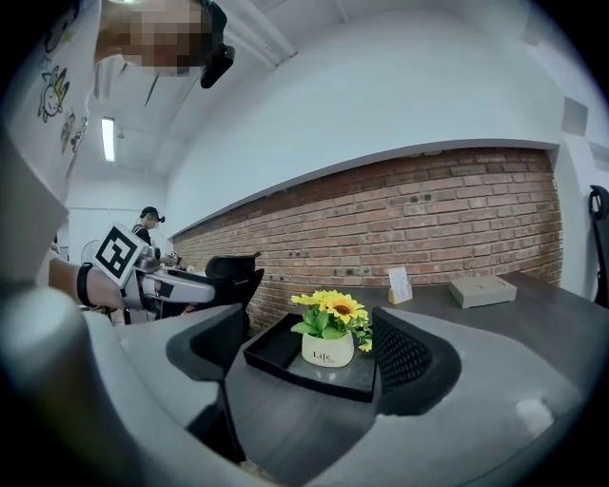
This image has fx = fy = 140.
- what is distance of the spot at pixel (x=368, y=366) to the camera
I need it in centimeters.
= 24.0
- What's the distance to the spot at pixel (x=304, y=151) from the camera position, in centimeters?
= 74.9
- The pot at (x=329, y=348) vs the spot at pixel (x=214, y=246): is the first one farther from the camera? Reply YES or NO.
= NO.
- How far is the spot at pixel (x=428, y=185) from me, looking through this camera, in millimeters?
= 561
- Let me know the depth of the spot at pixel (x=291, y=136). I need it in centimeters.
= 79.1
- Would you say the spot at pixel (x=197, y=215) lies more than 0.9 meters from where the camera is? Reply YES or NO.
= YES.
